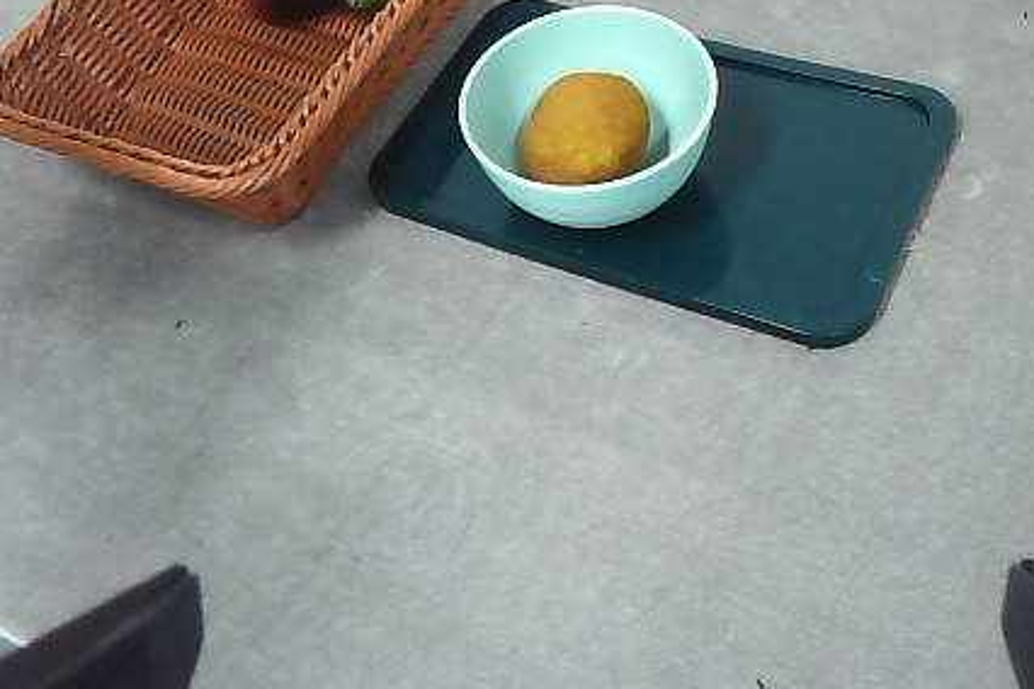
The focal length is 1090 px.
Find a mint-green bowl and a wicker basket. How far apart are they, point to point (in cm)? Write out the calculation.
Mint-green bowl: at (600, 37), depth ~ 54.0 cm
Wicker basket: at (141, 73), depth ~ 62.0 cm
Gap in the image plane ~ 25.9 cm
Depth gap = 62.0 - 54.0 = 8.0 cm
Straight-line distance = sqrt(gap in the image plane**2 + depth gap**2) = sqrt(25.9**2 + 8.0**2) = 27.1 cm
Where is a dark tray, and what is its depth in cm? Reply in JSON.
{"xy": [785, 236], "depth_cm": 51.4}
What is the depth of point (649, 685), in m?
0.406
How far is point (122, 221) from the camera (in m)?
0.574
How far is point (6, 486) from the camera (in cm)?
49.0
